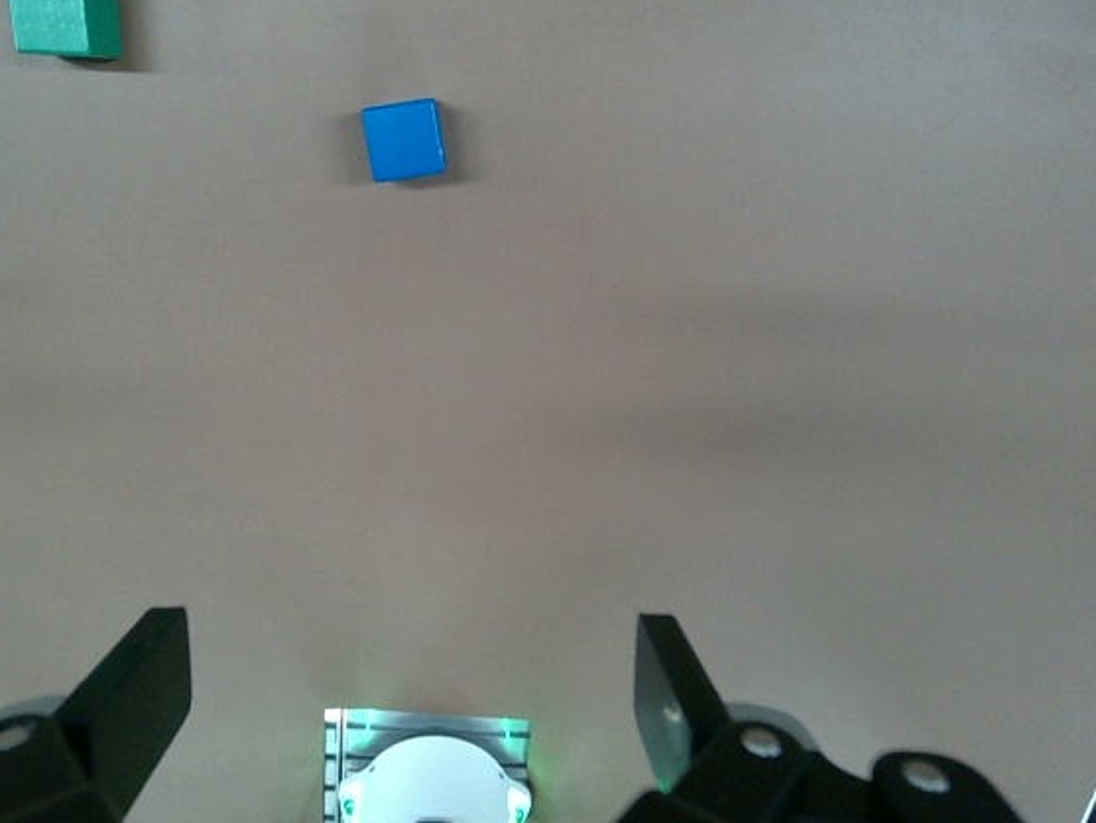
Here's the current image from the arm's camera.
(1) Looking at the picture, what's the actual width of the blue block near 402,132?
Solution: Roughly 0.050 m.
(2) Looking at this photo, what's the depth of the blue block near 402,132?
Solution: Roughly 0.511 m.
